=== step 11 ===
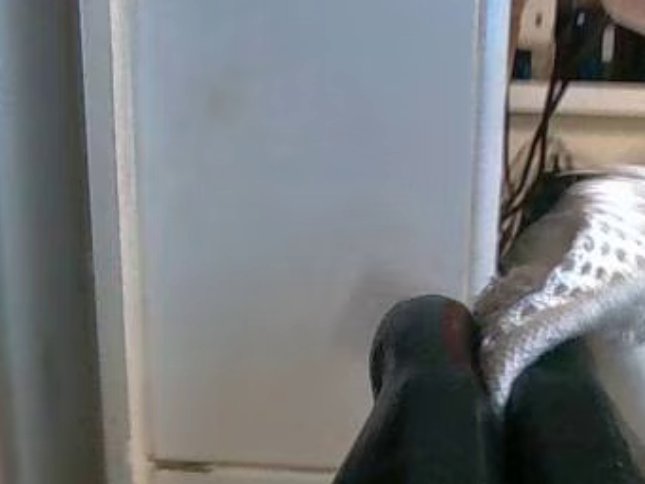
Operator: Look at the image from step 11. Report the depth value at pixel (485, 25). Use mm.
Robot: 261 mm or so.
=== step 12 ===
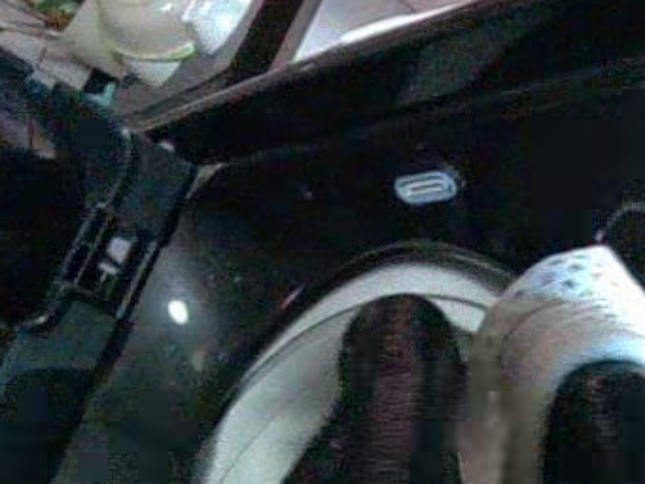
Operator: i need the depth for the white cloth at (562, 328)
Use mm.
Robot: Somewhere near 85 mm.
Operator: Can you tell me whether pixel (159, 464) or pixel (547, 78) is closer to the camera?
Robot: Pixel (547, 78) is in front.
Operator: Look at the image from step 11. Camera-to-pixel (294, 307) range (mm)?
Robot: It's roughly 288 mm from the lens.
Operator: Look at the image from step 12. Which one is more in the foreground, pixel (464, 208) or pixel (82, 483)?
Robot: It's pixel (464, 208).
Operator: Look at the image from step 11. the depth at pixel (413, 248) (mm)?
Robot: 279 mm, roughly.
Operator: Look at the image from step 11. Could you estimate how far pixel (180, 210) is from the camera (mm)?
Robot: That's 281 mm.
